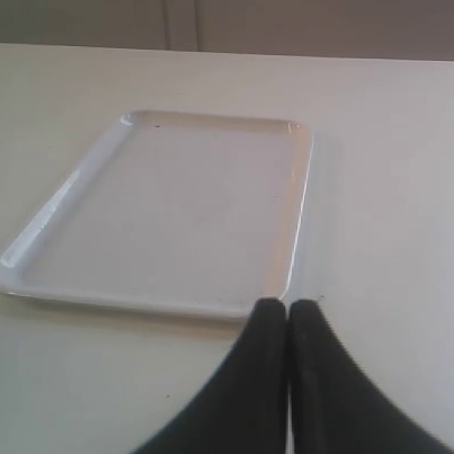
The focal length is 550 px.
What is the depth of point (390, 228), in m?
0.422
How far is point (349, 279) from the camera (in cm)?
37.4
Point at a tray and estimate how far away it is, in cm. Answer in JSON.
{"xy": [174, 219], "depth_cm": 42.3}
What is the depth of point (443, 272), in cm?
38.3
